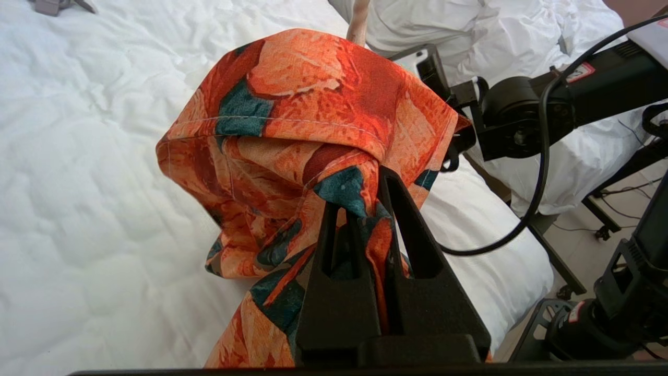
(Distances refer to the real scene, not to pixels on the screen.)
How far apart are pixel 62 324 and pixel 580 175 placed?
51.29 inches

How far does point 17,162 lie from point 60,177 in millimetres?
51

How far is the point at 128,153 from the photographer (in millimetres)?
466

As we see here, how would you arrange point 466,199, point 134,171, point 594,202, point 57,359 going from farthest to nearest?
point 594,202 > point 466,199 > point 134,171 > point 57,359

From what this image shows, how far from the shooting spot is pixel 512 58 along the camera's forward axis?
3.147 ft

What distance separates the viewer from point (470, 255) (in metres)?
0.580

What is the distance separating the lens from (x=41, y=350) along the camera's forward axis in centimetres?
33.1

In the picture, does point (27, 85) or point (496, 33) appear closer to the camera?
point (27, 85)

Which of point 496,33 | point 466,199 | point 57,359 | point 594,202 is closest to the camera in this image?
point 57,359

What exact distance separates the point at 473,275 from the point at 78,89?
680 mm

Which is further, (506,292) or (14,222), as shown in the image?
(506,292)

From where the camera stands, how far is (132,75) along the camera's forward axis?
540mm

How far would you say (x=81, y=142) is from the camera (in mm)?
448

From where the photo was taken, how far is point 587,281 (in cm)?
157.0

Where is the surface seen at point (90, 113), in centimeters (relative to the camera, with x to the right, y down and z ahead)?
(-34.9, -11.1, 47.8)

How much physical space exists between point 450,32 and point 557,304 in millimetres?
766

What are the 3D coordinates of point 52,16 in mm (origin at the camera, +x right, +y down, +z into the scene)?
(-453, -280, 540)

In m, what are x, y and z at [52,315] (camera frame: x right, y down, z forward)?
(-0.292, 0.128, 0.346)

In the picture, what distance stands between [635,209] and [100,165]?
2.558 m

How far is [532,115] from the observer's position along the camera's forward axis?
1.090ft

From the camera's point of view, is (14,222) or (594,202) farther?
(594,202)

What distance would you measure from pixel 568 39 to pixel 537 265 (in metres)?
0.766

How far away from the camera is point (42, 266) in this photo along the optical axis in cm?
36.5
